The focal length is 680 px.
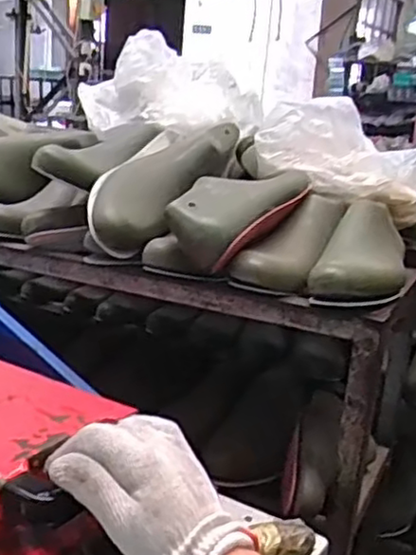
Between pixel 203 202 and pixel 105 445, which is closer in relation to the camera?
pixel 105 445

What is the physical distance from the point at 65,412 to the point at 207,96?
22.31 inches

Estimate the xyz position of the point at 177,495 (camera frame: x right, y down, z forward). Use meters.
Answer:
(-0.020, 0.146, 0.454)

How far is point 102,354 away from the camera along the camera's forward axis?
113.2cm

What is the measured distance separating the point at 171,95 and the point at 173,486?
2.085 ft

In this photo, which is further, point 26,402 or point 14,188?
point 14,188

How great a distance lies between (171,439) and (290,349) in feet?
1.970

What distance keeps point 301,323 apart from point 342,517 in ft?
0.717

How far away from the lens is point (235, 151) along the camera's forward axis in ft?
3.355

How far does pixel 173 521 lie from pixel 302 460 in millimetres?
329

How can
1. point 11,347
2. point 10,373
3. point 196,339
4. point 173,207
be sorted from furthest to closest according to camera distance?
point 196,339, point 11,347, point 173,207, point 10,373

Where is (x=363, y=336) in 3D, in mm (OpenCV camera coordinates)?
(155, 59, 685)

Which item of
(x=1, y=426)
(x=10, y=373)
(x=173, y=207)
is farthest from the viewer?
(x=173, y=207)

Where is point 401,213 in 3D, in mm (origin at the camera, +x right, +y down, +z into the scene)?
(249, -82, 894)

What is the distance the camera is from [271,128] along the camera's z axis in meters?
0.899

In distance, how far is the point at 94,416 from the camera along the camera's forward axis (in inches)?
22.01

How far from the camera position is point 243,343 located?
3.566 feet

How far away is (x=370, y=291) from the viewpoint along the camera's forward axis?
27.59 inches

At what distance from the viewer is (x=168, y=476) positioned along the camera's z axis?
0.463 meters

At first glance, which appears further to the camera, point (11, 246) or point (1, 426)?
point (11, 246)

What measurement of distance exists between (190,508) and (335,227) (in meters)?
0.437

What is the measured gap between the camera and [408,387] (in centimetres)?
94.1

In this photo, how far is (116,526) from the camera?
1.451 ft
